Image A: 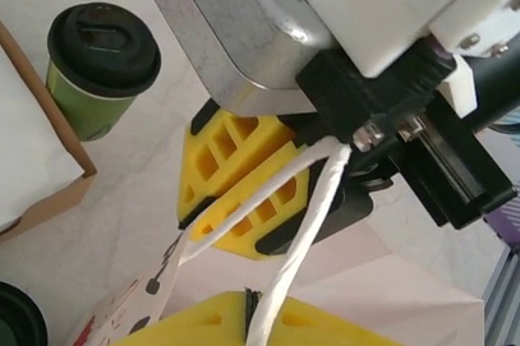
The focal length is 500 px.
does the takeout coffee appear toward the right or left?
left

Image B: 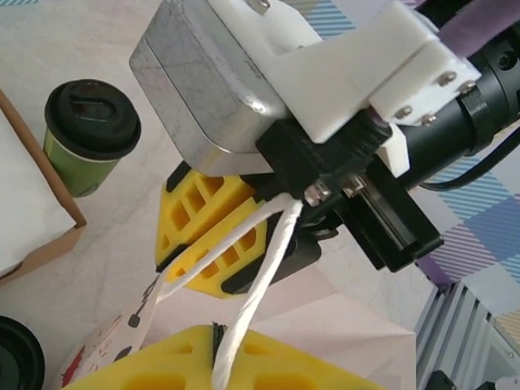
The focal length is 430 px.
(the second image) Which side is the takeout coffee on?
left

